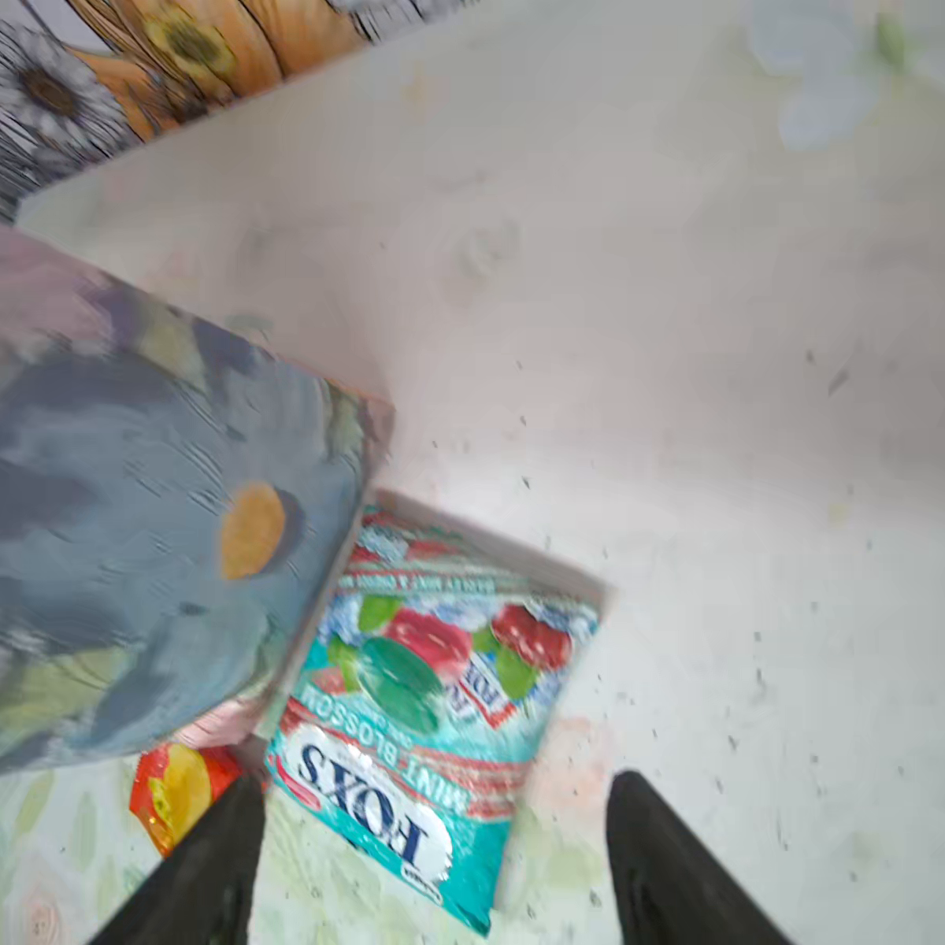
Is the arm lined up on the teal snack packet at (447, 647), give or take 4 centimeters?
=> Nope
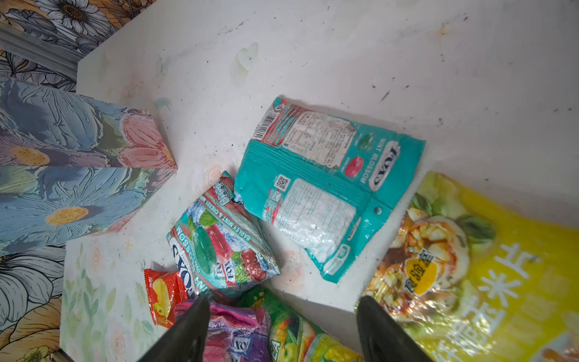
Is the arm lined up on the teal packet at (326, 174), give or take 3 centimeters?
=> Nope
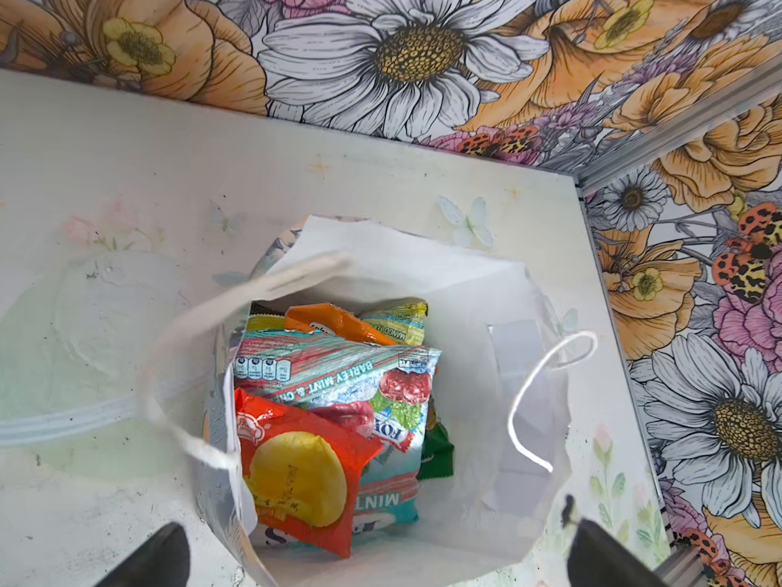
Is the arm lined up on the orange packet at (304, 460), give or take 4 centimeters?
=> Nope
